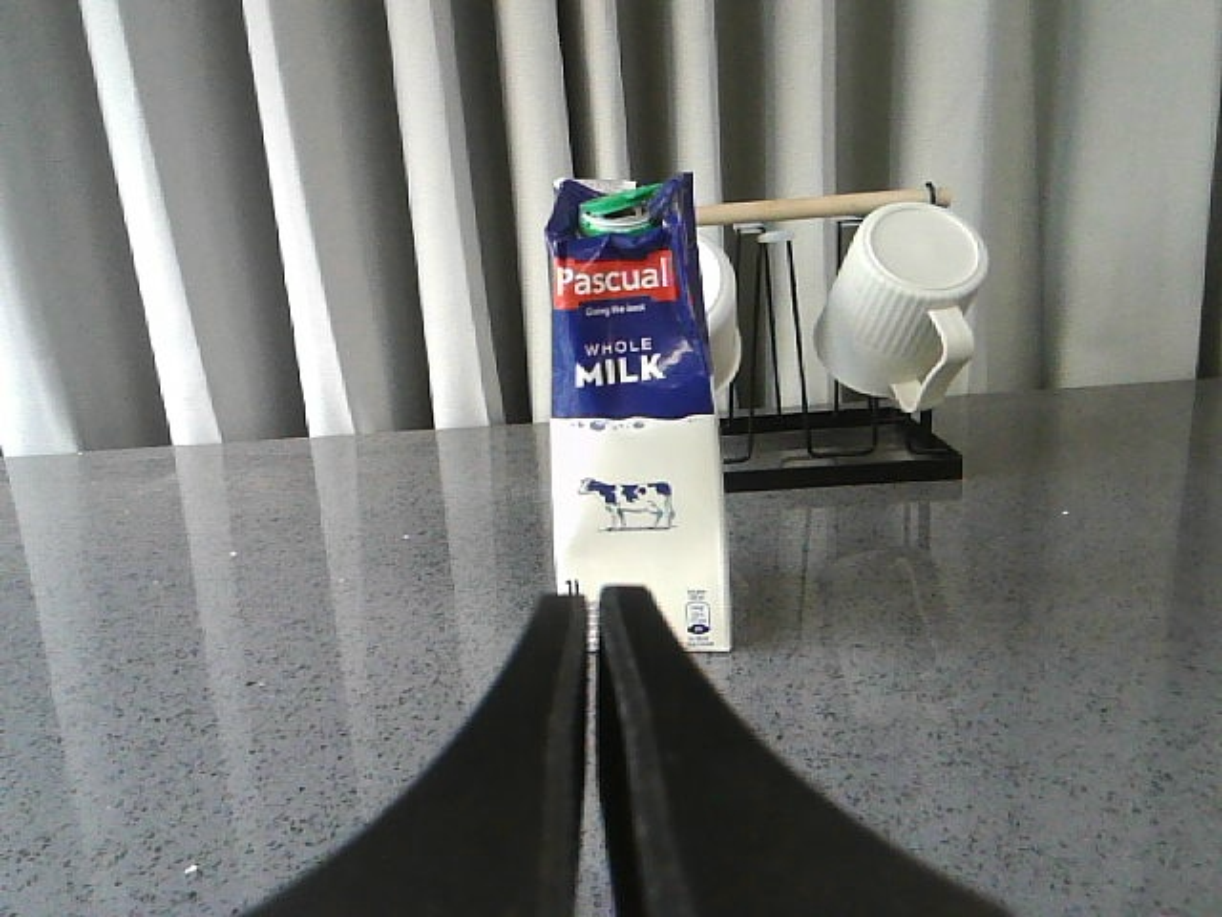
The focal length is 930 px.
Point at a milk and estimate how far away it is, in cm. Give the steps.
Position in the image: (640, 423)
Endpoints: (550, 421), (713, 412)
Apparent size = √((713 - 550)² + (421 - 412)²) = 163 px
Actual size ≈ 6.5 cm
Distance = focal length × actual size / apparent size = 930 × 6.5 / 163 = 37.1 cm
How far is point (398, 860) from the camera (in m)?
0.06
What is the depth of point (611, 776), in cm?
9.2
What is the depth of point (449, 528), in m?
0.57
